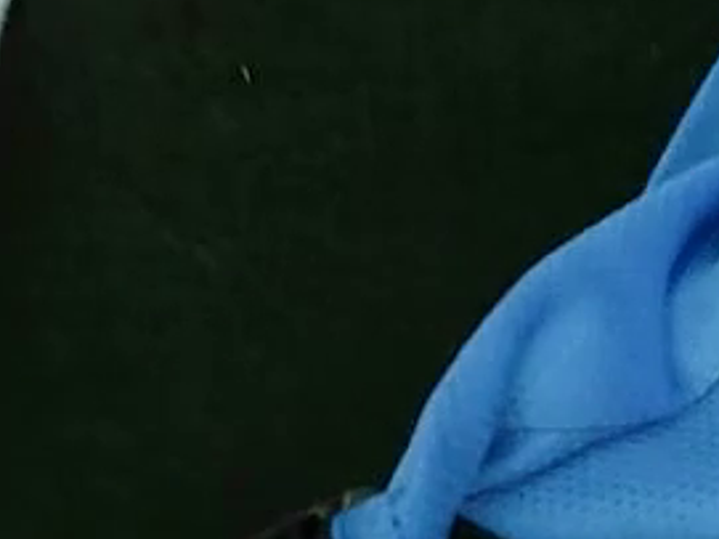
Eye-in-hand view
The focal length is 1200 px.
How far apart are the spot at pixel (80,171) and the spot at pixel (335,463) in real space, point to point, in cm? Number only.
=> 6.8
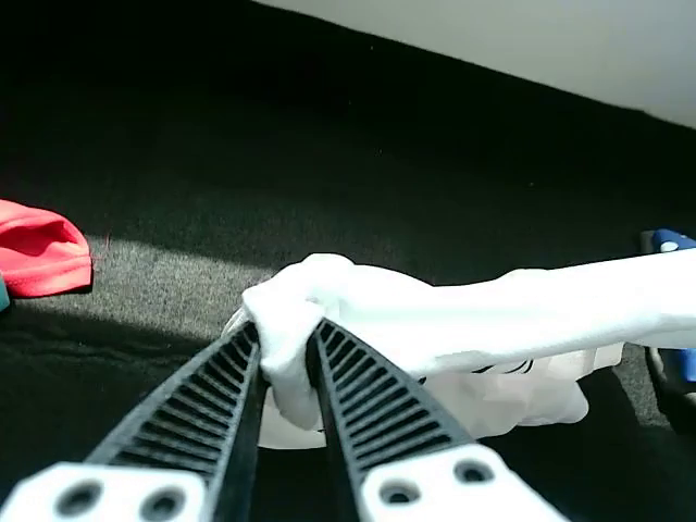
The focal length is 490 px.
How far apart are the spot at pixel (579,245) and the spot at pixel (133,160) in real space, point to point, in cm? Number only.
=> 35.6
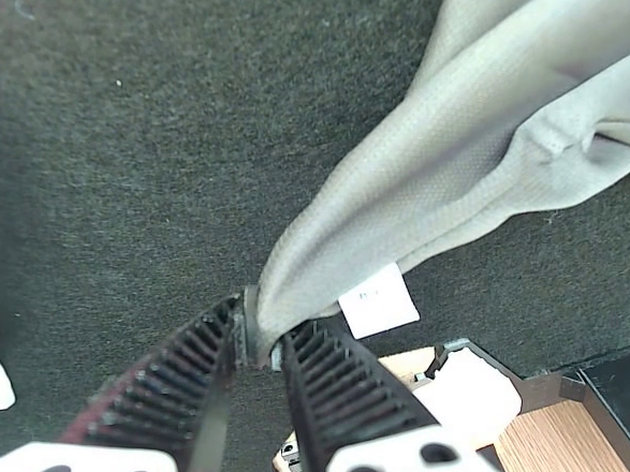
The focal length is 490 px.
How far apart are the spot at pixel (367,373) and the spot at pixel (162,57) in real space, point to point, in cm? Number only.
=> 10.9
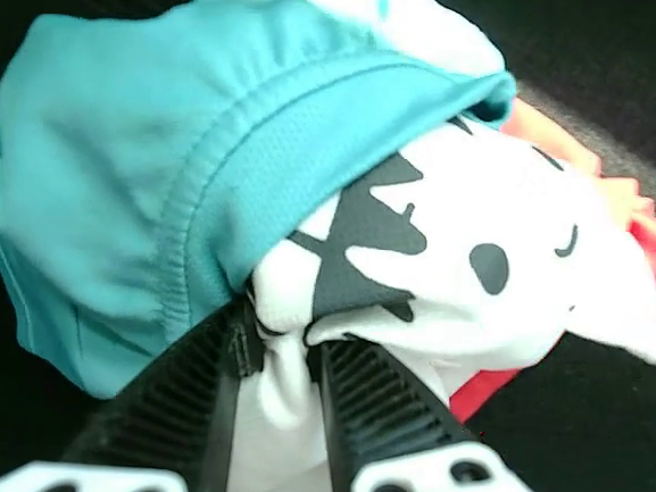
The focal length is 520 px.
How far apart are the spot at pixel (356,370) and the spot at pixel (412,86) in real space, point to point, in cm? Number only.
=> 6.7
